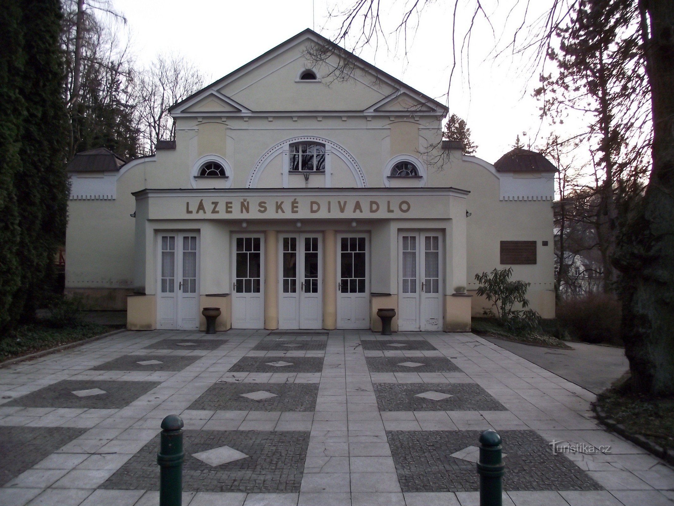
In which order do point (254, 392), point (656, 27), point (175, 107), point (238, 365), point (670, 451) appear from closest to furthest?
point (670, 451) → point (656, 27) → point (254, 392) → point (238, 365) → point (175, 107)

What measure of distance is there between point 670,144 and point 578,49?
209 cm

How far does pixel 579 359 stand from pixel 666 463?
5899 millimetres

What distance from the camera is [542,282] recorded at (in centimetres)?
1616

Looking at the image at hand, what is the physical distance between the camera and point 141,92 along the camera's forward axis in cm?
3114

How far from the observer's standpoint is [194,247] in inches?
569

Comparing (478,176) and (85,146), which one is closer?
(478,176)

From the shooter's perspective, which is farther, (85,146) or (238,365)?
(85,146)

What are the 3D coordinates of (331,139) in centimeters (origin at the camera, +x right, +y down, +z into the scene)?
(-18, -356, 1606)

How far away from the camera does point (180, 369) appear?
362 inches

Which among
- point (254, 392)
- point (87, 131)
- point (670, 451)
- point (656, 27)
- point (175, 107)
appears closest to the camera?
point (670, 451)

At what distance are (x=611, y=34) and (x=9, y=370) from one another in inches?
437

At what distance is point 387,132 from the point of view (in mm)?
16094

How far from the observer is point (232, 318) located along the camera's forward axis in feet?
48.4

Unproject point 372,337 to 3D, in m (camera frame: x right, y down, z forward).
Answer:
(0.90, 2.17, 13.11)

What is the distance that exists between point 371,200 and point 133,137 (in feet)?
69.4

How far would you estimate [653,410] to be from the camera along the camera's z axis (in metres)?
5.95

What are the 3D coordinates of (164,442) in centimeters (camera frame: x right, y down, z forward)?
(-108, 119, 321)

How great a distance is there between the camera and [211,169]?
16297mm

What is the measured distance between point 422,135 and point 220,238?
23.2ft

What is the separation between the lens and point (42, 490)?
14.3 ft

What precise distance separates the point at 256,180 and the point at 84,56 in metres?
12.1

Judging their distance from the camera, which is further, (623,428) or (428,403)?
(428,403)
